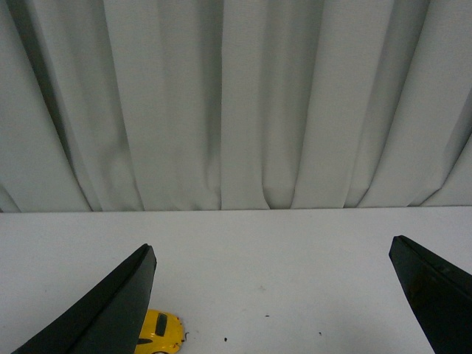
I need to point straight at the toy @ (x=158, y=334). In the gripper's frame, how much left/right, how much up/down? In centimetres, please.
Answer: 9.1 centimetres left and 22.9 centimetres down.
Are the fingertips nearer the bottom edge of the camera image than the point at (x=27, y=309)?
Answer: No.
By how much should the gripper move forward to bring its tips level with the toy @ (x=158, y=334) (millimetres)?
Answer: Around 112 millimetres.
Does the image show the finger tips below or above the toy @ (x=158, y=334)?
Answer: Above.
